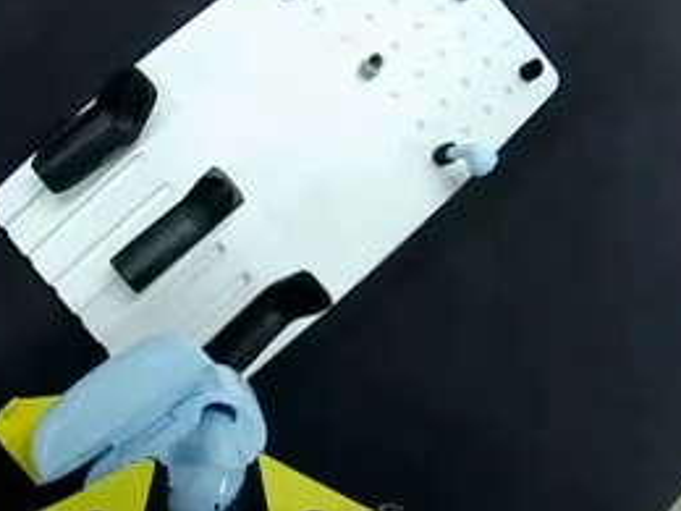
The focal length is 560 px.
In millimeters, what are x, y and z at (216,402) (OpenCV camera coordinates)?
(-25, 30, 109)

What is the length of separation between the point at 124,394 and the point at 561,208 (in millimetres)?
281

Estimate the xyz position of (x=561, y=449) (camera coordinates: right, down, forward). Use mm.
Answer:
(145, 119, 317)

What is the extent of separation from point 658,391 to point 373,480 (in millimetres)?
215

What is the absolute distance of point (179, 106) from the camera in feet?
0.850

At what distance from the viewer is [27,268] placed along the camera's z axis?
24.6 cm

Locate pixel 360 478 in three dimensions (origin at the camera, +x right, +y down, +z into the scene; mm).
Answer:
(14, 121, 287)

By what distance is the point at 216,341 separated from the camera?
24.6cm

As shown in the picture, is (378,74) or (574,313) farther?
(574,313)

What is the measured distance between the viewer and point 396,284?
0.289 m

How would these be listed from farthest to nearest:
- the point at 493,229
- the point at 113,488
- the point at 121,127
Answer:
the point at 493,229
the point at 121,127
the point at 113,488

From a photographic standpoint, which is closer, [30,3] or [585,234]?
[30,3]

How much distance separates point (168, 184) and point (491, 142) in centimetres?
17.5

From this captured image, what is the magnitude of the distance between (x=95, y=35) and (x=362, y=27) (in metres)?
0.141

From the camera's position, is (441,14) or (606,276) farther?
(606,276)

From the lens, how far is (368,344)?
0.937 feet

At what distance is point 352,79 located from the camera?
0.279 meters

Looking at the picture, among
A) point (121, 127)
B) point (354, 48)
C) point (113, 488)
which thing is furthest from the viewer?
point (354, 48)

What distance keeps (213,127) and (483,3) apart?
17.5cm

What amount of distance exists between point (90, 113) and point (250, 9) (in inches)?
3.97

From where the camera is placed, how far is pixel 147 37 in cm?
25.9

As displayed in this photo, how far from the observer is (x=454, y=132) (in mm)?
293

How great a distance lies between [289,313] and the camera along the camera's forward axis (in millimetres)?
253
